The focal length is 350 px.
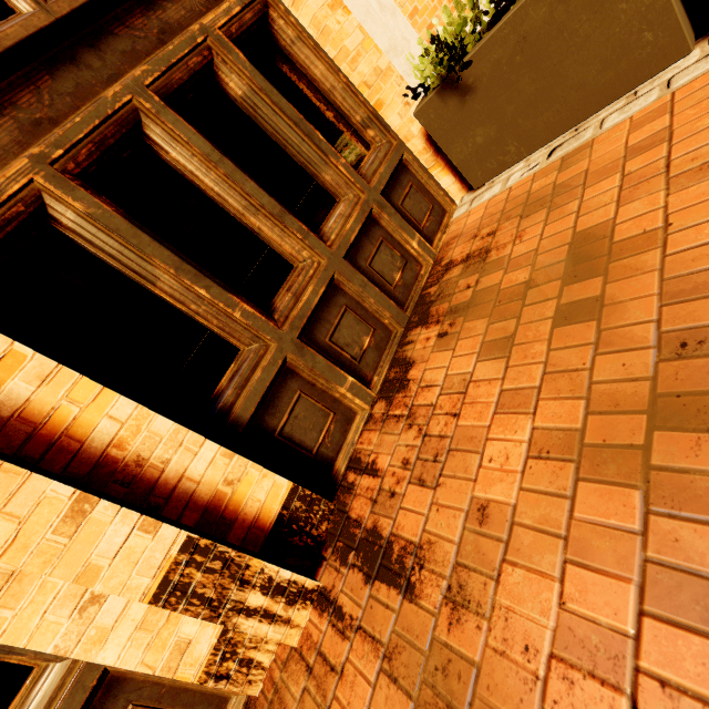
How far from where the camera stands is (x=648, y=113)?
6.72 feet

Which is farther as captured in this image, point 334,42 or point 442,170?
point 442,170

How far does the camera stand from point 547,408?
1454 millimetres

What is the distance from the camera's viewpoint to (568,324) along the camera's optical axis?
163cm

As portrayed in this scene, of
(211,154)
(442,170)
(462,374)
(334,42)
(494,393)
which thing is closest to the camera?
(494,393)

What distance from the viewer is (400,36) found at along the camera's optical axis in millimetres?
2900

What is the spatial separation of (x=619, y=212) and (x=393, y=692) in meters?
2.32

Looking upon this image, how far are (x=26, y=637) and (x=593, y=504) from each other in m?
2.13

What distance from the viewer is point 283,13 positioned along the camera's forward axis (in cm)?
266

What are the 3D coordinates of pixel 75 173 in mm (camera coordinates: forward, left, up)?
(1822, 1432, 931)

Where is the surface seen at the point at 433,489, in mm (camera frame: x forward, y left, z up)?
(1675, -374, -636)

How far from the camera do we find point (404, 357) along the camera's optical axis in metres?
2.55

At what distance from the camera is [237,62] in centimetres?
237

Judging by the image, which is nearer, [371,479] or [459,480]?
[459,480]

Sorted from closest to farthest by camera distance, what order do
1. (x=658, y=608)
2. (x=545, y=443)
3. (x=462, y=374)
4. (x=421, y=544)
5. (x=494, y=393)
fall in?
(x=658, y=608) < (x=545, y=443) < (x=421, y=544) < (x=494, y=393) < (x=462, y=374)

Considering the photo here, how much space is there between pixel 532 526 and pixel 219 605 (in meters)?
1.39

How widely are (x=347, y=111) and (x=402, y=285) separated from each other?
1545 millimetres

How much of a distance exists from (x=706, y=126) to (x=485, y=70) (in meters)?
1.34

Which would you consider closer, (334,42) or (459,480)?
(459,480)

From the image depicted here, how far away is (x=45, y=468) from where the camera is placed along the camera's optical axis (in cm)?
147

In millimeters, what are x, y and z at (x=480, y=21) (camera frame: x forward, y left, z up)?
(2389, -847, 2243)

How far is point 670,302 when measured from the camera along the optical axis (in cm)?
133

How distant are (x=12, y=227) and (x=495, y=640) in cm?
260
